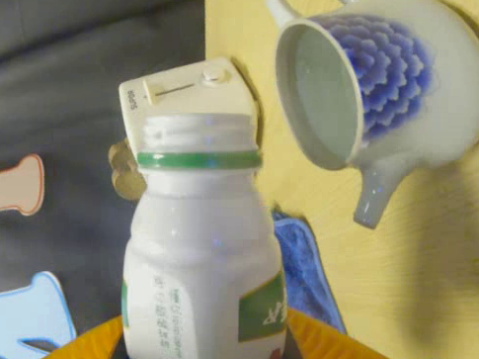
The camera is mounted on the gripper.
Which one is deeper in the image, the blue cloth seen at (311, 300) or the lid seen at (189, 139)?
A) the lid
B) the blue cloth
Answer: B
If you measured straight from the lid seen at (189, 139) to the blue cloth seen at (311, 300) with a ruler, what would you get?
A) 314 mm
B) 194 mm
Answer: A
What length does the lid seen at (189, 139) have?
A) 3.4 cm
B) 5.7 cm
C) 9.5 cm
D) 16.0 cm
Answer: A
